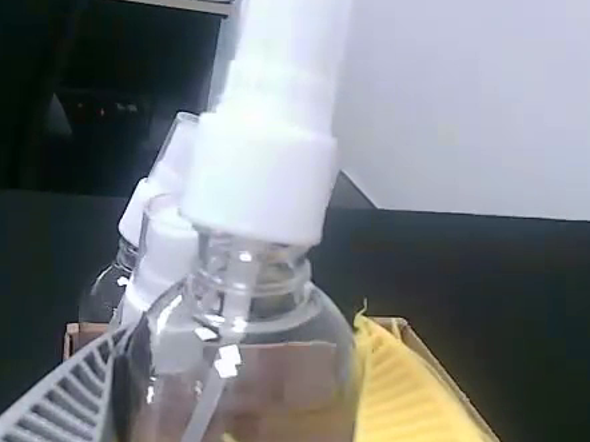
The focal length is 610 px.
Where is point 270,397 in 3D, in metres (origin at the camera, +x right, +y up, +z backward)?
(-0.004, -0.027, -0.092)

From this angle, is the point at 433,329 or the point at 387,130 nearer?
the point at 433,329

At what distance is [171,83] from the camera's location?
1.738 m

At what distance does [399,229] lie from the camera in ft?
1.561

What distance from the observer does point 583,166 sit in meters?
0.870

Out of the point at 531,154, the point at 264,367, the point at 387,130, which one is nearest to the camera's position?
the point at 264,367

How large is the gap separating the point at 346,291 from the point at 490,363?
0.090 m

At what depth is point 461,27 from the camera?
3.620 ft

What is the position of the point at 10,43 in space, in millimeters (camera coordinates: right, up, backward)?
(-302, 189, -620)

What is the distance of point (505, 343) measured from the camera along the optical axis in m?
0.377

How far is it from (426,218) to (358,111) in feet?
3.079

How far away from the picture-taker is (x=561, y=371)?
366 millimetres

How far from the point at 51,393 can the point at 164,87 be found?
1.729m

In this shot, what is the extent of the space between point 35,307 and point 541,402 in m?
0.269

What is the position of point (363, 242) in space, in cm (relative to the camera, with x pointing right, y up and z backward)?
(4.9, -1.5, -44.3)

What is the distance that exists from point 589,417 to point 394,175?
960 millimetres

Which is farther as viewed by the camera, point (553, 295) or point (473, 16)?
point (473, 16)

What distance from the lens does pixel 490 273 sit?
450 mm

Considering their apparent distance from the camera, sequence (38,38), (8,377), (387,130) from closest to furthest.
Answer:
(8,377) → (38,38) → (387,130)

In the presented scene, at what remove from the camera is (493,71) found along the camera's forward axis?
3.361 feet

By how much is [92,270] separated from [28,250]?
39 mm

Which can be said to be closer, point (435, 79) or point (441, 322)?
point (441, 322)

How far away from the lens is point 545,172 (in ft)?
3.042
